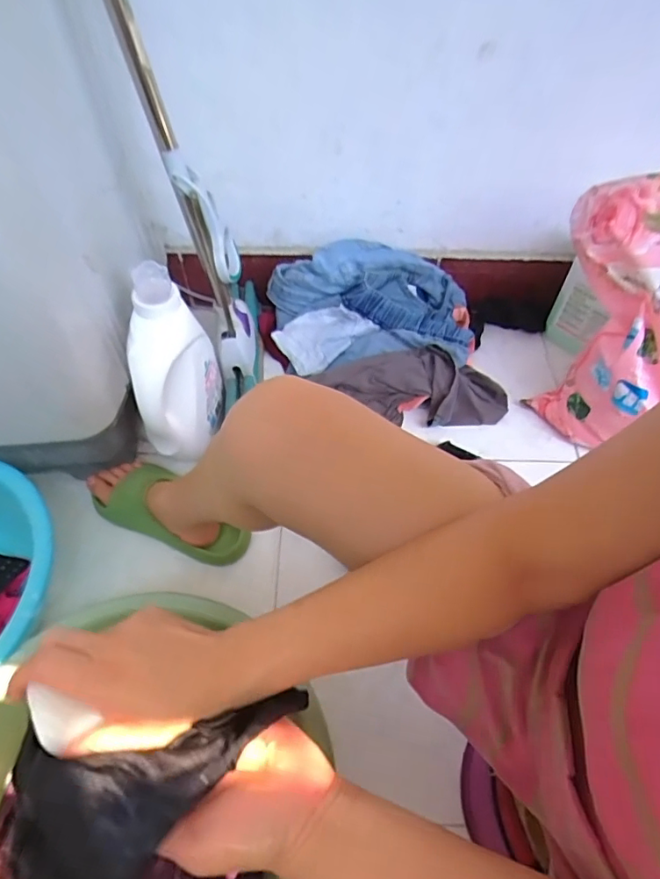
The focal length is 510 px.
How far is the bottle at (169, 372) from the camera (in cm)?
73.7
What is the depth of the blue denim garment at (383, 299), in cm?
94.3
